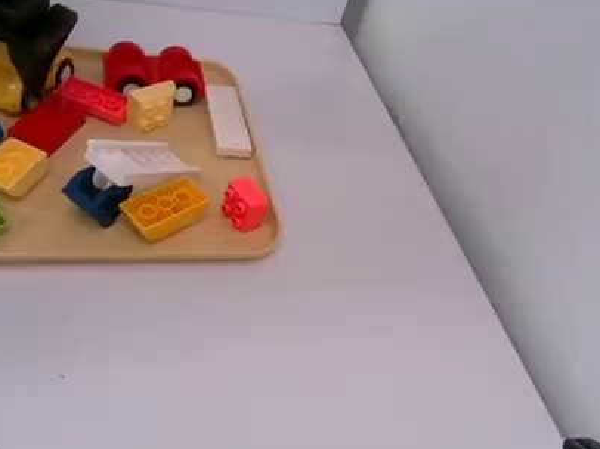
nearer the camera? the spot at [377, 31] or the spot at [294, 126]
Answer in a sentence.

In the depth comparison of the spot at [377, 31] and the spot at [294, 126], the closer one is the spot at [294, 126].

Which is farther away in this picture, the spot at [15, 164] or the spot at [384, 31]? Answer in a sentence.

Between the spot at [15, 164] and the spot at [384, 31], the object deeper in the scene is the spot at [384, 31].

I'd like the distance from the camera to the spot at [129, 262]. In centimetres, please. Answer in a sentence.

From where the picture was taken, the spot at [129, 262] is about 42.7 centimetres away.

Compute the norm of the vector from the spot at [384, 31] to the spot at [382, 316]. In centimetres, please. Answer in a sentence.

distance from the spot at [384, 31] to the spot at [382, 316] is roughly 41.9 centimetres

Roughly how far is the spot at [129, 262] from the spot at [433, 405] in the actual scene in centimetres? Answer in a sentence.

The Euclidean distance from the spot at [129, 262] to the spot at [433, 405] measures 24.7 centimetres.

